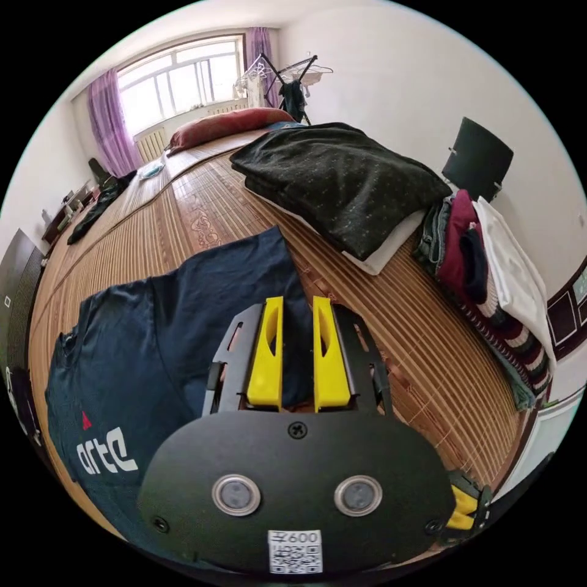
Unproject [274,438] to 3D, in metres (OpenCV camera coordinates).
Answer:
(-0.007, 0.044, 0.044)

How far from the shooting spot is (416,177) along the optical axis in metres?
0.23

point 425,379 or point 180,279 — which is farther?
point 180,279

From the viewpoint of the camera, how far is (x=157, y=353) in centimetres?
20.3

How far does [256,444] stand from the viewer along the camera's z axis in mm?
42

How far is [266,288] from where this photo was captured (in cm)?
22.8

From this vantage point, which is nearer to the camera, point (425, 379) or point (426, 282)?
point (425, 379)

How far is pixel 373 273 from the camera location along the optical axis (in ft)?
0.74

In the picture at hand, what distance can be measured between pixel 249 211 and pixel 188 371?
28.9 cm

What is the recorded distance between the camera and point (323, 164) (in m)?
0.20

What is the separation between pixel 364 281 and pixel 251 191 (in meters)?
0.30

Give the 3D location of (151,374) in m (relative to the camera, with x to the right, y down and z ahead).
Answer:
(-0.214, 0.112, 0.187)

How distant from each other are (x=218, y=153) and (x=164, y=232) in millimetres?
355

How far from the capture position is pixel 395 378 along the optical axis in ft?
0.54

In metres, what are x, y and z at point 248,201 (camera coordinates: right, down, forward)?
(-0.096, -0.199, 0.312)

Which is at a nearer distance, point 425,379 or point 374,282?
point 425,379

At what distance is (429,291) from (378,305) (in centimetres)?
10.5

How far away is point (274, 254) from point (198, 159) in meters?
0.56

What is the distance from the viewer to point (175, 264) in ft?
0.91

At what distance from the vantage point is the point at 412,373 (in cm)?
16.6

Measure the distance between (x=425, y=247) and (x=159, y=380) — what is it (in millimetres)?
465
